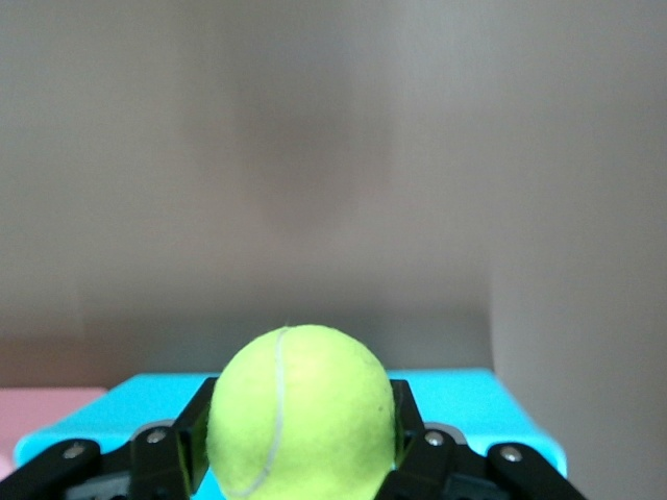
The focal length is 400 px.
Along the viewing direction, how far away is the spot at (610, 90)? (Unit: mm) About 261 millimetres.
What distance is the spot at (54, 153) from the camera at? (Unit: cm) Estimated at 31.3 centimetres.
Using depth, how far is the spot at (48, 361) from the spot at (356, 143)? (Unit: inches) I get 12.6 inches.
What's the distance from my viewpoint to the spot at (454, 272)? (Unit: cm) Its depth is about 29.2 centimetres.
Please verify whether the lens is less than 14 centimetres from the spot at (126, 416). nope
